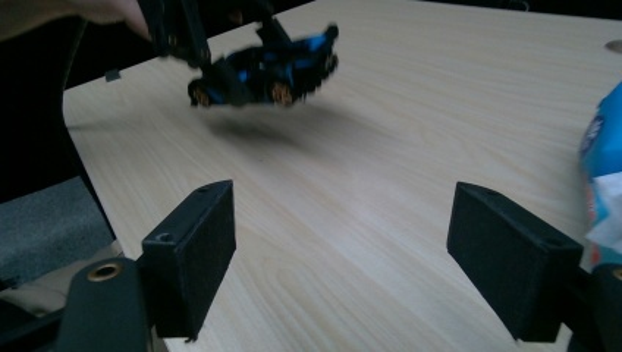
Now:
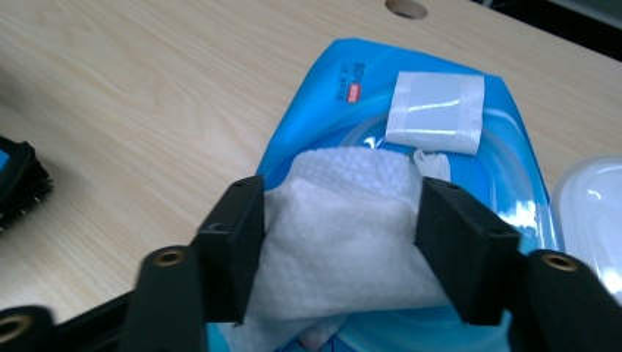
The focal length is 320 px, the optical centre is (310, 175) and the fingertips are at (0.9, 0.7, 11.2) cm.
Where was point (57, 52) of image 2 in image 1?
[338, 111]
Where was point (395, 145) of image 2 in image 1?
out of view
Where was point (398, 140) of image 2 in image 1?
out of view
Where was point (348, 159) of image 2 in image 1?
out of view
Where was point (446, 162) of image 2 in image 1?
out of view
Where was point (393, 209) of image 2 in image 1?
out of view
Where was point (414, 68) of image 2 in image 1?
out of view
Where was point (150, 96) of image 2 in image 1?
[418, 137]
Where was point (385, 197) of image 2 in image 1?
out of view
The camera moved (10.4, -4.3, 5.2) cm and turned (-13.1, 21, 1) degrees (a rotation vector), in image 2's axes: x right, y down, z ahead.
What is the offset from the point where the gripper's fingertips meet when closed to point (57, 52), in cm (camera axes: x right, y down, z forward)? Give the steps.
Match in image 1: (338, 111)
Lens distortion: small
Corrected for the turn = (338, 111) rotated by (13.1, -21, -1) degrees = (213, 25)
Shift in x = 213 - 57 = 156 px
Pixels from centre = 213 - 310 = -97 px
Depth = (focal length * move right - pixels from centre * move ahead) / shift = (320 * 10.4 - (-97) * 5.2) / 156 = (3328 - (-504.4)) / 156 = 3832.4 / 156 = 24.6 cm
Right of the camera ~ -19.6 cm
Down from the camera ~ -9.6 cm
From the fingertips = (right, down, depth) - fingertips = (-19.6, -9.6, 24.6) - (0.9, 0.7, 11.2) = (-20.5, -10.3, 13.4) cm
Between the fingers? no
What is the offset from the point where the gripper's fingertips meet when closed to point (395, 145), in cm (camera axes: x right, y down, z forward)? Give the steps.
Match in image 1: out of view, so can't triangulate
Depth ~ 14.6 cm
Right of the camera = (x - centre x) * depth / focal length = (395 - 310) * 14.6 / 320 = 3.9 cm
Down from the camera = (y - centre y) * depth / focal length = (145 - 175) * 14.6 / 320 = -1.4 cm
From the fingertips = (right, down, depth) - fingertips = (3.9, -1.4, 14.6) - (0.9, 0.7, 11.2) = (3.0, -2.1, 3.4) cm
Between the fingers? no
